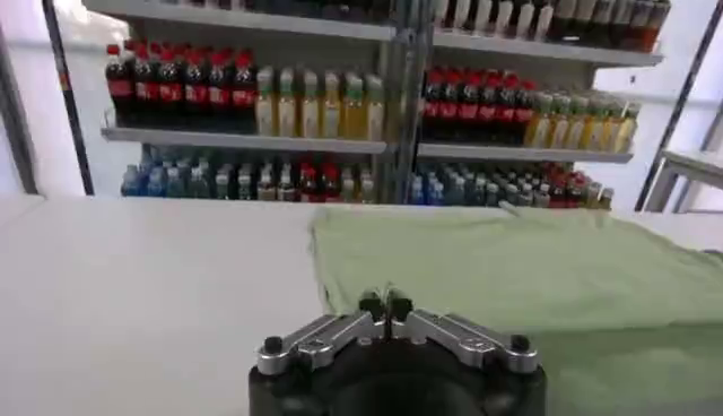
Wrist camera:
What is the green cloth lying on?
A white table
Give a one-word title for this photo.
Gripper
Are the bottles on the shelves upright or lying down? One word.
Upright
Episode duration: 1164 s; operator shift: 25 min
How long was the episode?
The episode lasted 1164 s.
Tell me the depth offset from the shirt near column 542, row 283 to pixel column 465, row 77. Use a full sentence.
The range offset of pixel column 465, row 77 beyond the shirt near column 542, row 283 is 0.87 m.
